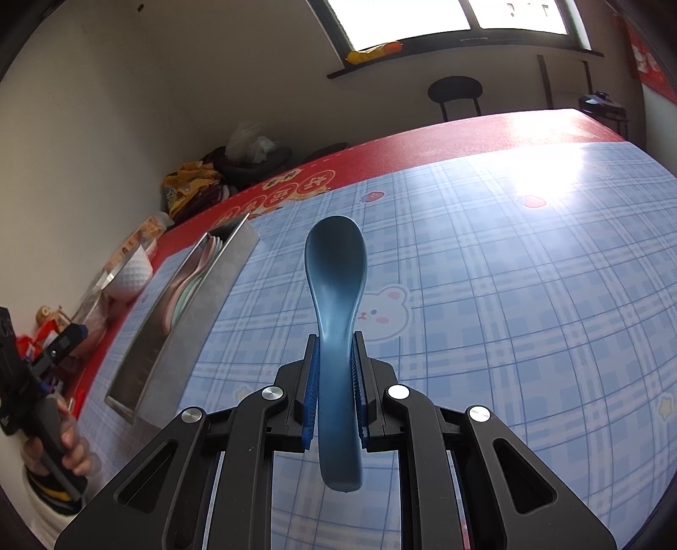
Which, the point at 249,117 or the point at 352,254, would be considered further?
the point at 249,117

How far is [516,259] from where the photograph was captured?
0.153 m

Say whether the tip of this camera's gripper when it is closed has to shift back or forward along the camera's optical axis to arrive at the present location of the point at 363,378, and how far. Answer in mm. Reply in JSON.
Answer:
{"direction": "back", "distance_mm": 44}

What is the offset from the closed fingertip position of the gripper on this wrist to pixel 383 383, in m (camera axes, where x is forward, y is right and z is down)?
(-0.046, 0.016, -0.002)

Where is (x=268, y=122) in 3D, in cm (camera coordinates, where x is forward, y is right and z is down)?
(108.8, -32.2, -78.3)

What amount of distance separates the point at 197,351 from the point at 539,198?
14.10 inches

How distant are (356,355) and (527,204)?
21.1 cm

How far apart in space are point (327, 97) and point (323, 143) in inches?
9.14

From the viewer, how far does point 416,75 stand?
831 millimetres

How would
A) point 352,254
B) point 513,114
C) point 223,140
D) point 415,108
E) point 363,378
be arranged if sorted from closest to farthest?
point 363,378
point 352,254
point 513,114
point 415,108
point 223,140

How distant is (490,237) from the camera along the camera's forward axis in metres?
0.178

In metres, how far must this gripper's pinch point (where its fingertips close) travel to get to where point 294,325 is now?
0.079

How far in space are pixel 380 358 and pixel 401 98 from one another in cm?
118.2

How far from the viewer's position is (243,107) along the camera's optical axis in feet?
3.416

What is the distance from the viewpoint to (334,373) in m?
0.103

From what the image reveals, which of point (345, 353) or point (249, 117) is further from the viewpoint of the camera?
point (249, 117)

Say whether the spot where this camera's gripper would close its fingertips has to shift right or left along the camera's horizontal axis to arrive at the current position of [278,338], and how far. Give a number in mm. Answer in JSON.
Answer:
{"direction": "left", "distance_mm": 45}

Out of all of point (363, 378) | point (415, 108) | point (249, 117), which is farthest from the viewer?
point (249, 117)

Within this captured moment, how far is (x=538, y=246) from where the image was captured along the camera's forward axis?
0.492ft

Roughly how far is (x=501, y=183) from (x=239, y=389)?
309mm

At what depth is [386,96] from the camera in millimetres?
930

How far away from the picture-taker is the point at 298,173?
50.7 cm

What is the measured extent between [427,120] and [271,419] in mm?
1266

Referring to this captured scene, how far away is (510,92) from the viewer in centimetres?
75.4

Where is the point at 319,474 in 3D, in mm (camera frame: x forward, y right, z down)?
(112, -8, 103)

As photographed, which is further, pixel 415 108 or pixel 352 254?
pixel 415 108

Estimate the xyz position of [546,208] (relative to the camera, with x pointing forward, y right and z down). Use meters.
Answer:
(0.168, 0.188, -0.064)
